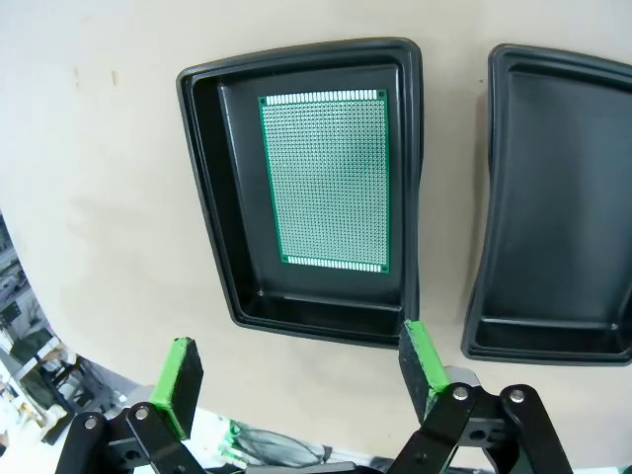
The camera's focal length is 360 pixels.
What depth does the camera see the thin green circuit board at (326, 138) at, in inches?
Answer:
The thin green circuit board at (326, 138) sits about 8.3 in away.
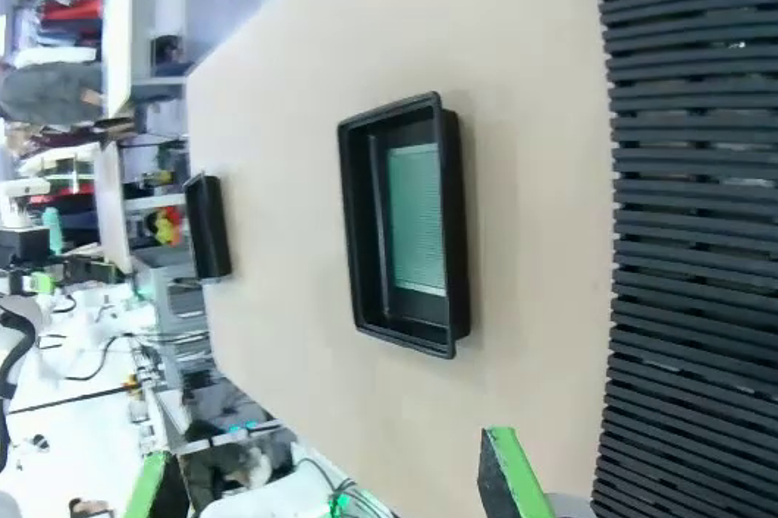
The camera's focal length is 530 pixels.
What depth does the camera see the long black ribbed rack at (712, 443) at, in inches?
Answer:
The long black ribbed rack at (712, 443) sits about 8.8 in away.
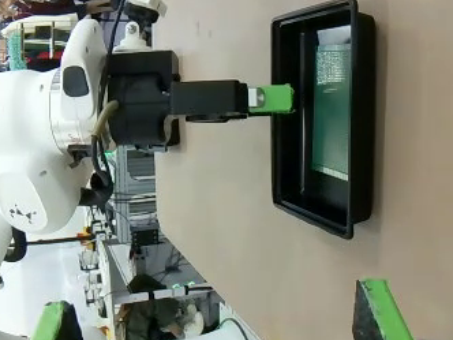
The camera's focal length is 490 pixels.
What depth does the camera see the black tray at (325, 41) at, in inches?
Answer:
The black tray at (325, 41) sits about 17.6 in away.
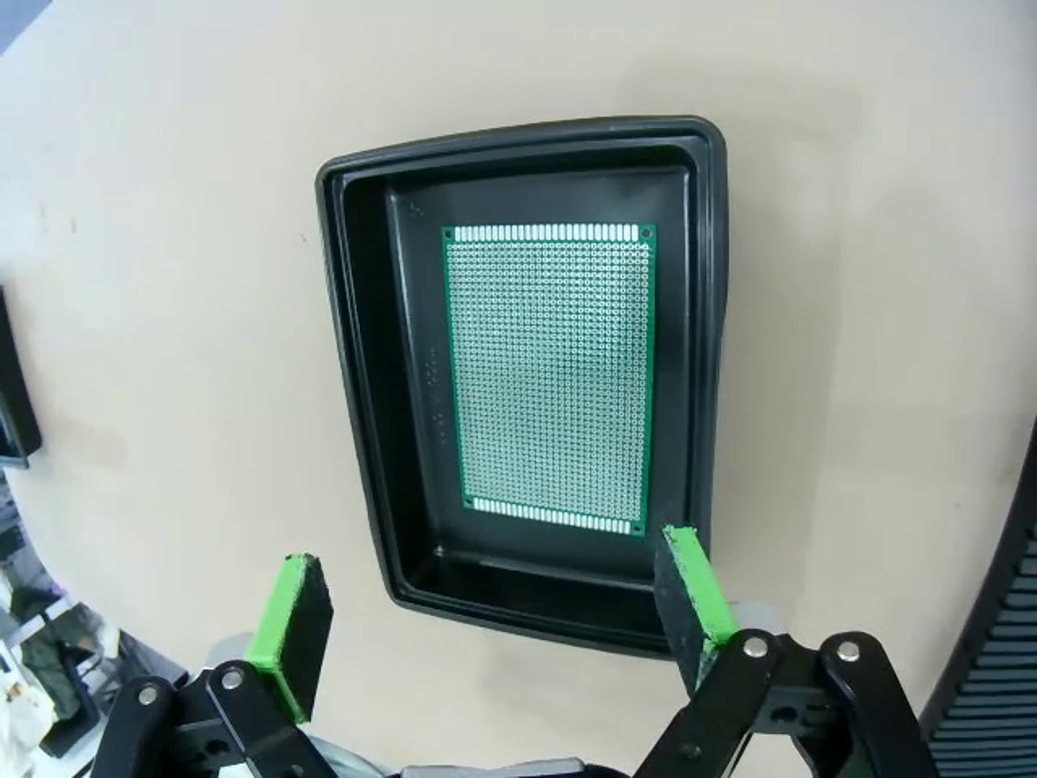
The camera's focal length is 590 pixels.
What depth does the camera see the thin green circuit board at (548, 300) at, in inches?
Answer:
The thin green circuit board at (548, 300) sits about 8.2 in away.
